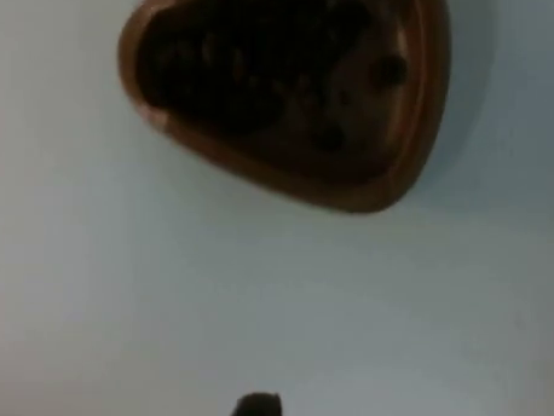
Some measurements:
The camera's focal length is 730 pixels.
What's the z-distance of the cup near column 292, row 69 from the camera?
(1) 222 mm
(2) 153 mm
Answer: (1)
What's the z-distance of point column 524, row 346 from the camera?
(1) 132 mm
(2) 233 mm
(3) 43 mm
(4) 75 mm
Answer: (2)
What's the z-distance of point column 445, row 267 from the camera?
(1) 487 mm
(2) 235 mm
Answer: (2)
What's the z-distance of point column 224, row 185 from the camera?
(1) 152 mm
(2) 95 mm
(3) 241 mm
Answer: (3)
